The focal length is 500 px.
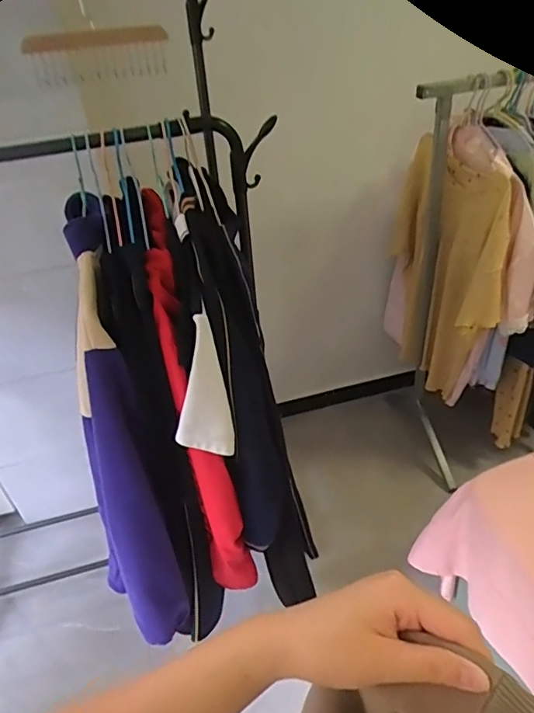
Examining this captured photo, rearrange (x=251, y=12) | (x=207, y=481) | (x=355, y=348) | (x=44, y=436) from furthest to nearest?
(x=355, y=348) > (x=44, y=436) > (x=251, y=12) > (x=207, y=481)

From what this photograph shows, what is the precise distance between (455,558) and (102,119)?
122.8 centimetres

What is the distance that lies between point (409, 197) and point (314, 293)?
1.829 feet

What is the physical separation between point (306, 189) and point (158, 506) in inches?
43.79

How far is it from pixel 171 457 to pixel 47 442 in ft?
3.08

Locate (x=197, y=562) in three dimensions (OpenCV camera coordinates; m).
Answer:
(-0.136, 0.405, 0.991)

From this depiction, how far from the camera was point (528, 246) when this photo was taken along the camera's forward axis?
3.774 ft

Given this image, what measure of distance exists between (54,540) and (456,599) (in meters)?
1.25

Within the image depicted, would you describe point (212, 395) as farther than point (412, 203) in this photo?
No

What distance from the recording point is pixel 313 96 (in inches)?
54.17

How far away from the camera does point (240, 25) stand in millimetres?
1055

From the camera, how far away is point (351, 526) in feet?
5.78

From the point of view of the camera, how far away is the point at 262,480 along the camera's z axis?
3.093 ft

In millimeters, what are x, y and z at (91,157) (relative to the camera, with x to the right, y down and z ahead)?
(-274, -311, 787)

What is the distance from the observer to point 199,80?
1026mm

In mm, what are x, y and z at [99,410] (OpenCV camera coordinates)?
(-270, 87, 815)

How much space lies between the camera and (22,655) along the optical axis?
152.7 cm

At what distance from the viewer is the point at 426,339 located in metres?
1.53

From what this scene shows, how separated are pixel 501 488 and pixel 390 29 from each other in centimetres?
122.9

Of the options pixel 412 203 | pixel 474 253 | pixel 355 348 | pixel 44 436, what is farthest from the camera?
pixel 355 348

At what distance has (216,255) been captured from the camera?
0.75 m

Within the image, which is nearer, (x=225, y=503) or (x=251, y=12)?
(x=225, y=503)

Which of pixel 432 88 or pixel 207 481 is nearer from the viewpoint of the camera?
pixel 207 481
